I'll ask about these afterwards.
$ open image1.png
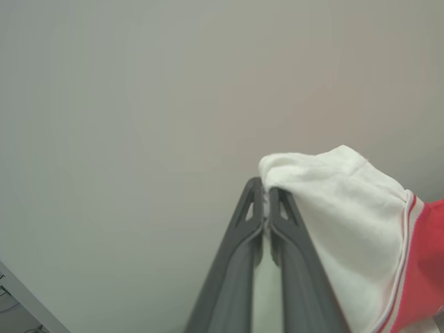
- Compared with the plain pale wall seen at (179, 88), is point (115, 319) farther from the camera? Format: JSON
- {"result": true}
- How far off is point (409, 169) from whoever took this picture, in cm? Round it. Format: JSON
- {"result_cm": 53}
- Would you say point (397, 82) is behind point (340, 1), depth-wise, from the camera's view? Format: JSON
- {"result": true}
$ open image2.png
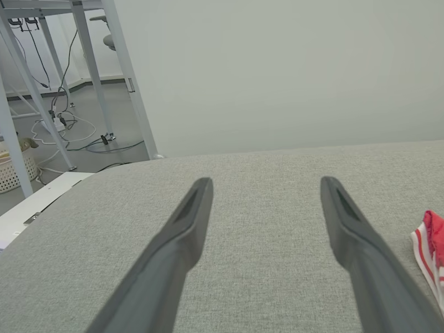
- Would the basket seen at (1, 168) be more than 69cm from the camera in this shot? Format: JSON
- {"result": true}
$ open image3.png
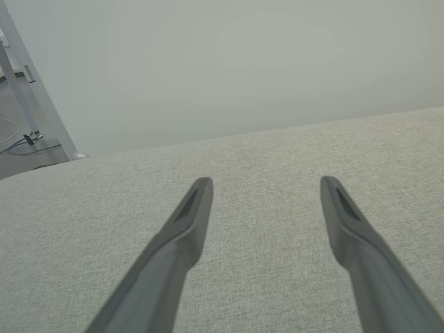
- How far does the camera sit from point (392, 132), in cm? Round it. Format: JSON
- {"result_cm": 34}
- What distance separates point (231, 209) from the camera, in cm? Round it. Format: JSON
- {"result_cm": 26}
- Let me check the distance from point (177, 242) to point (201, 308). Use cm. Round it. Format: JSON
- {"result_cm": 14}
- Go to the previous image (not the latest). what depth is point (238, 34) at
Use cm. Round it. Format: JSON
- {"result_cm": 60}
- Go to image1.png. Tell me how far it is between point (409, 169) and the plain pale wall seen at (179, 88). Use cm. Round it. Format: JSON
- {"result_cm": 49}
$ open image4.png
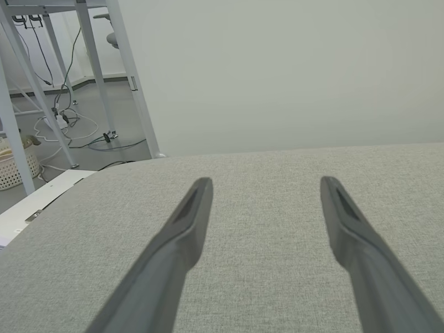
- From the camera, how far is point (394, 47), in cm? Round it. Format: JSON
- {"result_cm": 54}
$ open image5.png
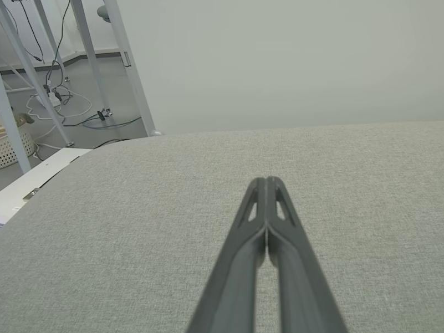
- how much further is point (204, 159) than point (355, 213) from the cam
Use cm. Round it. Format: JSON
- {"result_cm": 14}
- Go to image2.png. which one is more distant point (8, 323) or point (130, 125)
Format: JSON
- {"result": "point (130, 125)"}
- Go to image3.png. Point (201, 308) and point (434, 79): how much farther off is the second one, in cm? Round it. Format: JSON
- {"result_cm": 39}
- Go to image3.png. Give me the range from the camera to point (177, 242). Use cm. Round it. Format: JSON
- {"result_cm": 8}
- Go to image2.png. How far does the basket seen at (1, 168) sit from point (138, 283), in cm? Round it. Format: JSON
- {"result_cm": 148}
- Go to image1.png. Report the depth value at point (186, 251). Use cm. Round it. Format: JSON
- {"result_cm": 51}
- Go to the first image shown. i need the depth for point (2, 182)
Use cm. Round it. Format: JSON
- {"result_cm": 41}
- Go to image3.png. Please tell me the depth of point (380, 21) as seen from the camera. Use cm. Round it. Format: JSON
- {"result_cm": 52}
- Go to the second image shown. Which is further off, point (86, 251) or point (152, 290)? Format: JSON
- {"result": "point (86, 251)"}
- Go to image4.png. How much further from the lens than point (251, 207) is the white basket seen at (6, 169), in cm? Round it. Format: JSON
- {"result_cm": 93}
